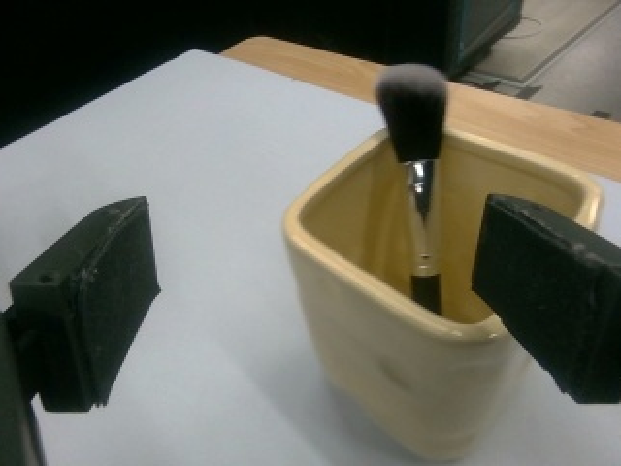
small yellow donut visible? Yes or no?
No.
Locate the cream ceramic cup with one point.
column 416, row 387
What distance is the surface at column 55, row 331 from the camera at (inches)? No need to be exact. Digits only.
3
